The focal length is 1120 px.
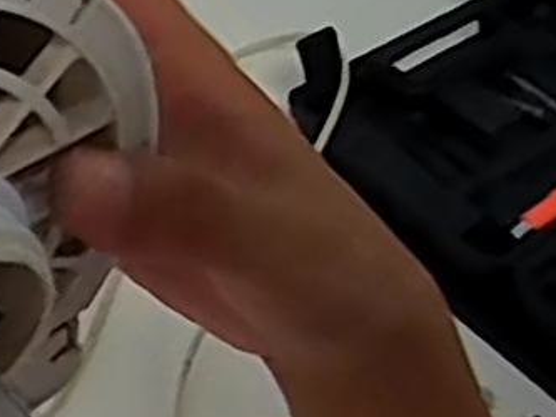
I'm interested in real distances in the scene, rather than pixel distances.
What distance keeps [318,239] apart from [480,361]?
0.315 meters

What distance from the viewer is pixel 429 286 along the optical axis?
27.6cm

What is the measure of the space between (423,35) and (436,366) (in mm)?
409

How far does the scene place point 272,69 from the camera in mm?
696

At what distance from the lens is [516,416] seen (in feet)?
1.640

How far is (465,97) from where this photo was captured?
61.9cm

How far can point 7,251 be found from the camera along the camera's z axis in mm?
161

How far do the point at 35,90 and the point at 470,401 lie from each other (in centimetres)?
16.2

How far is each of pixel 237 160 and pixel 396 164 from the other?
349 mm

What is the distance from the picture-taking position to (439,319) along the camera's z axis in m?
0.278

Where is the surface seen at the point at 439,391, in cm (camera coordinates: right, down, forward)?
(4.1, 4.6, 27.9)

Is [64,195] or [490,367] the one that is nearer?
[64,195]

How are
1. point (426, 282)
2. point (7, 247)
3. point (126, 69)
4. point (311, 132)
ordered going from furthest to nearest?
point (311, 132), point (426, 282), point (126, 69), point (7, 247)

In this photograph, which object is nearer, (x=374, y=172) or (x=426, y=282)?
(x=426, y=282)

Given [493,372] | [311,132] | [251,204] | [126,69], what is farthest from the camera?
[311,132]

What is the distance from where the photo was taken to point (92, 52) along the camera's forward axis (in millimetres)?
178

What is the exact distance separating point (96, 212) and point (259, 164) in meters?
0.052

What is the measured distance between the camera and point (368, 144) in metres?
0.590

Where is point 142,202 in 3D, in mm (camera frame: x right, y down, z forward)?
(-23, -1, 194)

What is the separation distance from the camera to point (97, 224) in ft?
0.628

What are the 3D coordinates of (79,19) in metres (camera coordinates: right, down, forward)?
(-0.031, -0.029, 0.173)

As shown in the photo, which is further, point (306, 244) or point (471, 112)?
point (471, 112)

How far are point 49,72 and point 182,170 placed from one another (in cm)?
3.4
